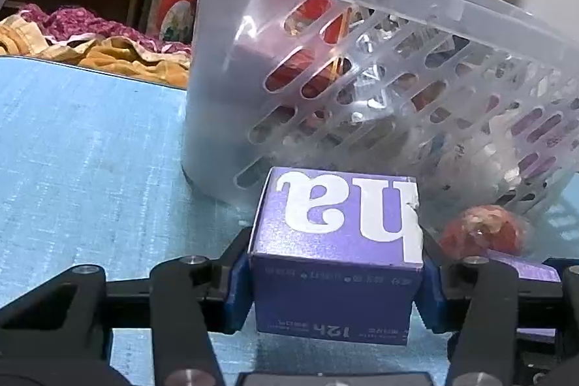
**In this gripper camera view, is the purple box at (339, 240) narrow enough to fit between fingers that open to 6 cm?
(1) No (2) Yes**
2

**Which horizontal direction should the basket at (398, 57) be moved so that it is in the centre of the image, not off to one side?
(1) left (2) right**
1

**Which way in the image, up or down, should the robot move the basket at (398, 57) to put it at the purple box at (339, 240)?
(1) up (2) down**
2

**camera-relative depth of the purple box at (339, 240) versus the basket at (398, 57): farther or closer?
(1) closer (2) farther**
1

